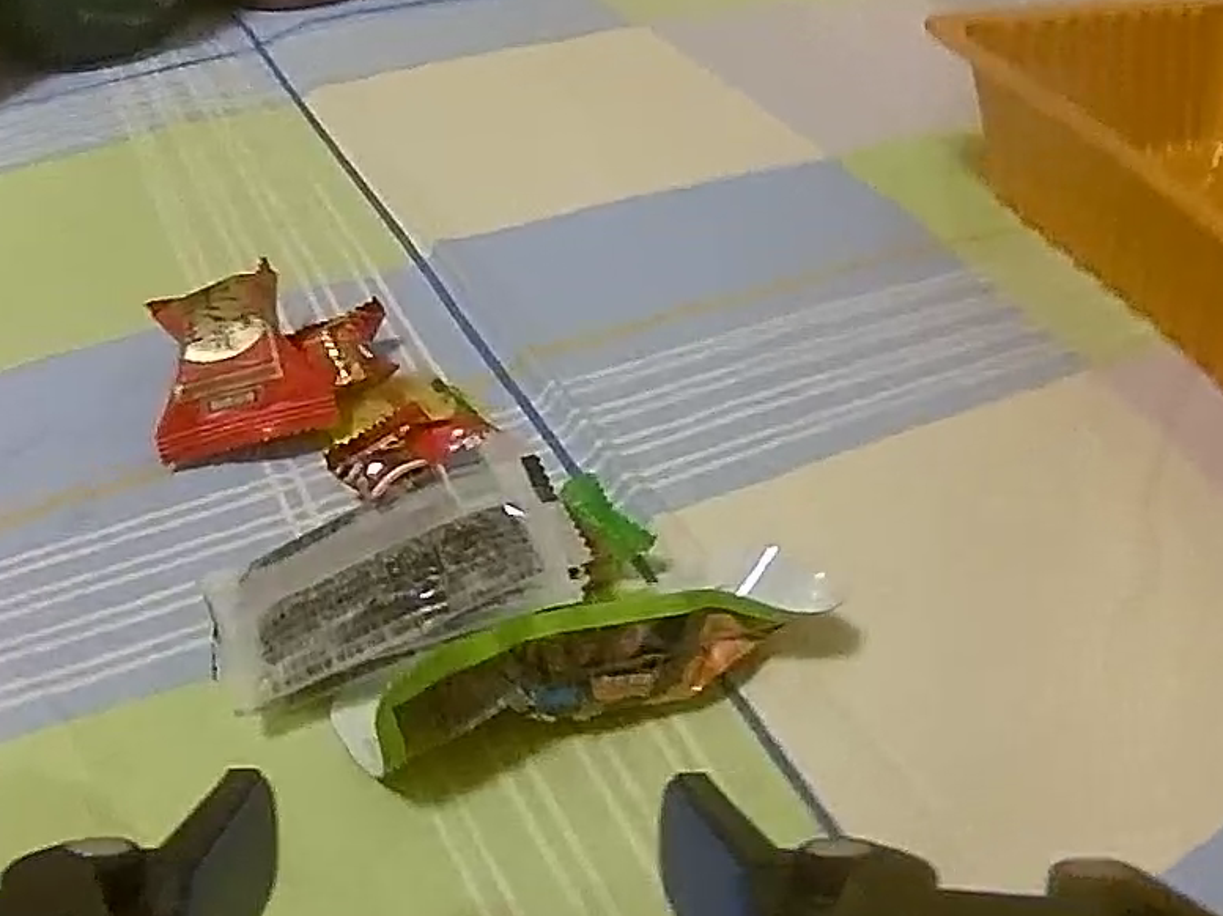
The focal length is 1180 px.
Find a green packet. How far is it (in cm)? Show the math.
Location: (653, 646)
Opposite edges: (335, 728), (833, 597)
Apparent span = sqrt((833 - 335)**2 + (728 - 597)**2) = 515 px
Physical span ~ 11.9 cm
Depth = focal length * physical span / apparent span = 1180 * 11.9 / 515 = 27.3 cm
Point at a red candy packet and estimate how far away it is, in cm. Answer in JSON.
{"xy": [243, 383], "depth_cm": 32.1}
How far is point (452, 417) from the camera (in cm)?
31.7
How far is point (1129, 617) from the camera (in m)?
0.270
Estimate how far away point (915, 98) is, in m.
0.472
